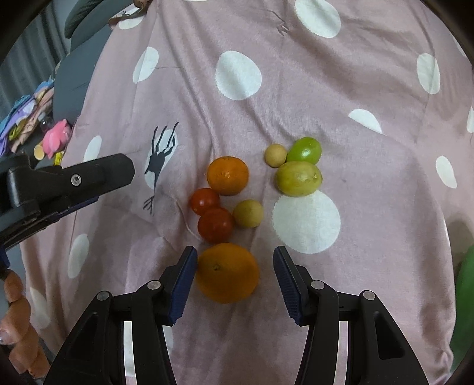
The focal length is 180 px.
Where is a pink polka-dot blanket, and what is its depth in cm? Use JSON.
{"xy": [296, 89], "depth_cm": 19.4}
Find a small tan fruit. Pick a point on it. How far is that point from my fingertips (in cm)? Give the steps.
Where the fingertips would meet: at (237, 253), depth ≈ 12.9 cm
Small tan fruit: at (248, 217), depth ≈ 15.3 cm
Ahead = object depth - fingertip depth = 15.3 - 12.9 = 2.4 cm
Right of the fingertips ≈ 0.9 cm
Down from the fingertips ≈ -2.5 cm
Straight-line distance = sqrt(ahead^2 + right^2 + down^2) = sqrt(2.4^2 + 0.9^2 + (-2.5)^2) = 3.6 cm
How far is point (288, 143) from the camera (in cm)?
19.6
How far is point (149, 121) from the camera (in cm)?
20.7
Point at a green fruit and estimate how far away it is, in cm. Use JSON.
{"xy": [304, 150], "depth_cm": 17.4}
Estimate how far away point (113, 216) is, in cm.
19.2
